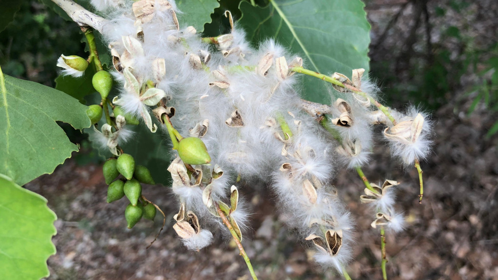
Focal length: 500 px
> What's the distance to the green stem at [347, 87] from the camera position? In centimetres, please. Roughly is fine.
14
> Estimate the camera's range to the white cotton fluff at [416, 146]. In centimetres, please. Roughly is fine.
15
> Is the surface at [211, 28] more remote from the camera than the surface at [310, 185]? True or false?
True.
